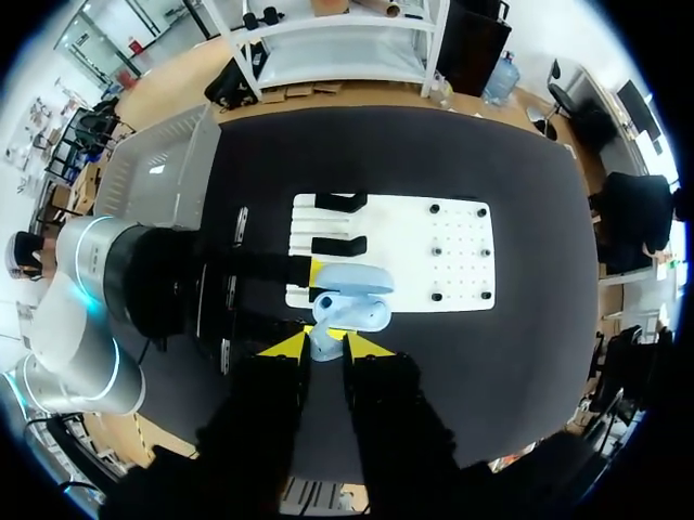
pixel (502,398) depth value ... 24.0 cm
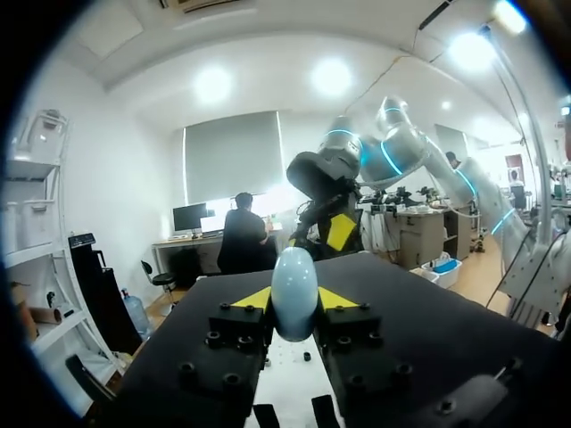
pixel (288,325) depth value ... 9.0 cm
